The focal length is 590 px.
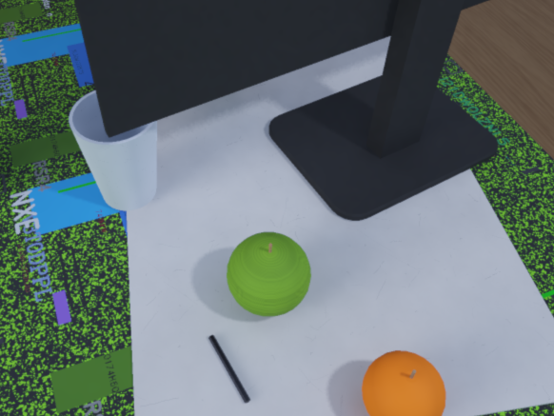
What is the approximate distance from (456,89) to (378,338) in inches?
14.49

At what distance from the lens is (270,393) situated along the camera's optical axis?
1.599 ft

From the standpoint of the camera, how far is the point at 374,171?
2.080ft

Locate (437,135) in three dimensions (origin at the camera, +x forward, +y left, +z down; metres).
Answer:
(0.673, -0.180, -0.082)

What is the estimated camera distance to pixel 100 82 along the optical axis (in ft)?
1.35

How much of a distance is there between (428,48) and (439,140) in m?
0.14

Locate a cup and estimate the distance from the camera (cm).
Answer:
[116, 161], 52.7 cm

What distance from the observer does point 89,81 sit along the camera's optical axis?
726 mm

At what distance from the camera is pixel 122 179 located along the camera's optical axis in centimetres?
55.2

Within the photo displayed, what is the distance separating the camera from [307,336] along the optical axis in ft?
1.71

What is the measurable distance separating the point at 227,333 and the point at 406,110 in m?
0.29

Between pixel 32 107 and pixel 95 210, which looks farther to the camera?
pixel 32 107

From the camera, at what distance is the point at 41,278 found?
0.55 metres

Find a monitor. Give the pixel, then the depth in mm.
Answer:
(307,1), 464 mm

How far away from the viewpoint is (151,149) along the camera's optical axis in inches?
21.62

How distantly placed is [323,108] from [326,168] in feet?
0.32

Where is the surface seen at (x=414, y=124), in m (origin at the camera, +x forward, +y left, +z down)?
(0.634, -0.146, -0.089)
